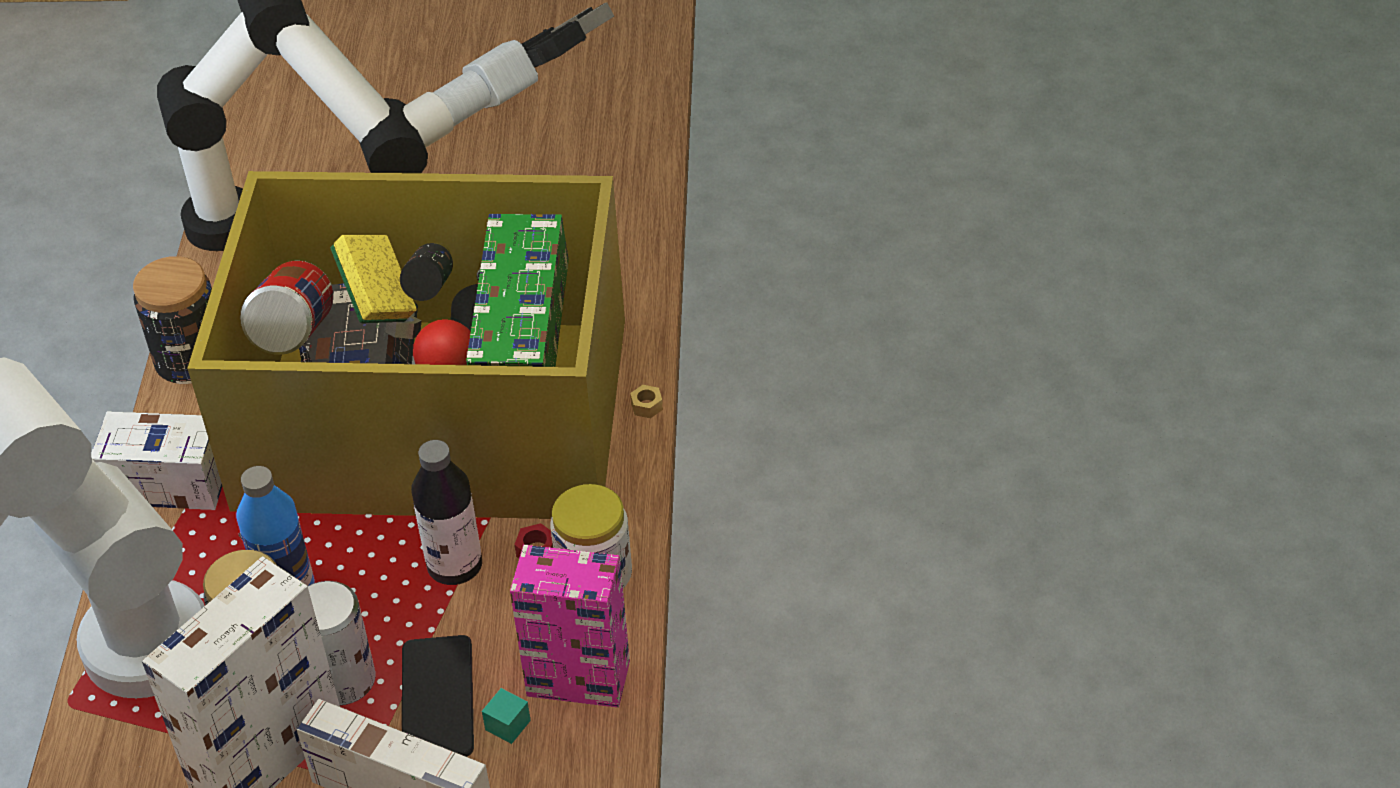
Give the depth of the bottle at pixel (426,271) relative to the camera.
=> 2.26 meters.
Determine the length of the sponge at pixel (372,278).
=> 0.10 meters.
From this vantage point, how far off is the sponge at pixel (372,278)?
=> 2.26 meters.
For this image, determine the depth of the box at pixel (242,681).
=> 1.95 meters.
